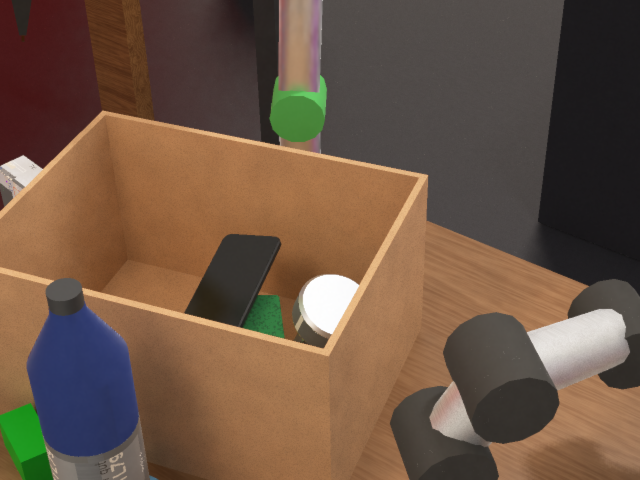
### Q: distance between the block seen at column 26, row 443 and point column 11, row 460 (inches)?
2.1

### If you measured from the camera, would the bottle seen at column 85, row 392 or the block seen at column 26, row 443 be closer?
bottle

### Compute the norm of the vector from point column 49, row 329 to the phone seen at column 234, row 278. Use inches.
12.0

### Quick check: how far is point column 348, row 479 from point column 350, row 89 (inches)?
84.7

